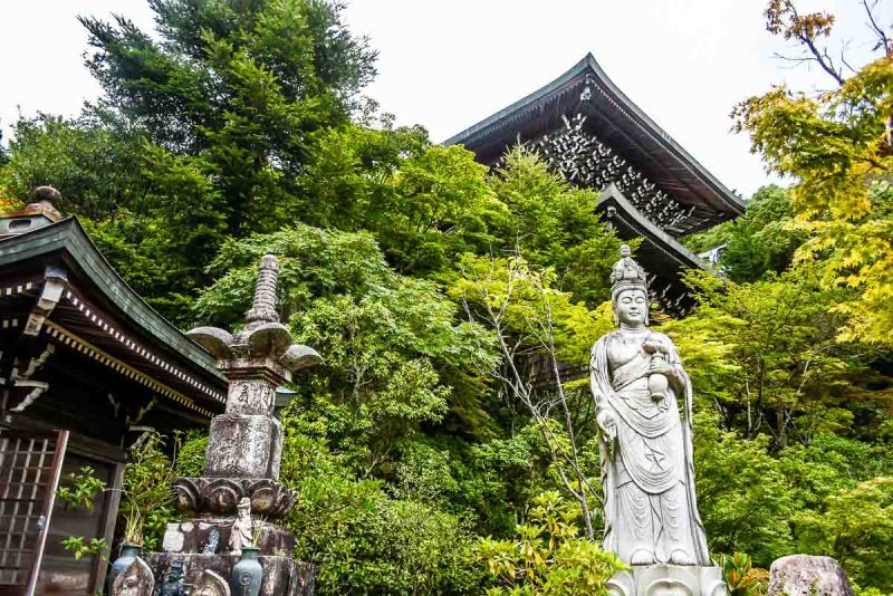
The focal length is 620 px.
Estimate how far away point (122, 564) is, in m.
4.059
